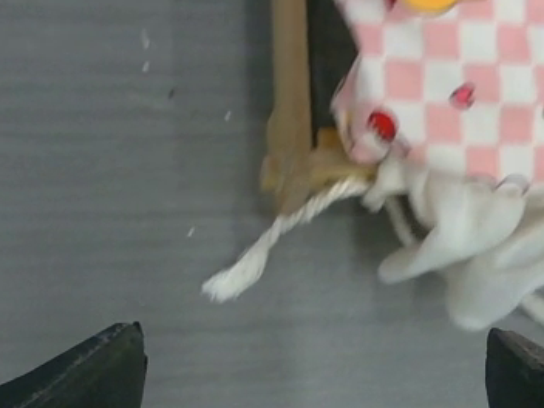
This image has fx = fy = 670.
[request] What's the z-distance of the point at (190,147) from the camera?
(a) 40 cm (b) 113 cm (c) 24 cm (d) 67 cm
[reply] (a) 40 cm
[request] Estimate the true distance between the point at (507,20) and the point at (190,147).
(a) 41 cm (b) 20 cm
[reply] (b) 20 cm
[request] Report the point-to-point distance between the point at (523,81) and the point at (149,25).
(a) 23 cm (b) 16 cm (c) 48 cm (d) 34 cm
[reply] (a) 23 cm
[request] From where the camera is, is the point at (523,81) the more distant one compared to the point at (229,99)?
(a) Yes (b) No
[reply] (b) No
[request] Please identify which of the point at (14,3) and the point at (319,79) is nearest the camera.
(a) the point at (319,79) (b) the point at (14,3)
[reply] (a) the point at (319,79)
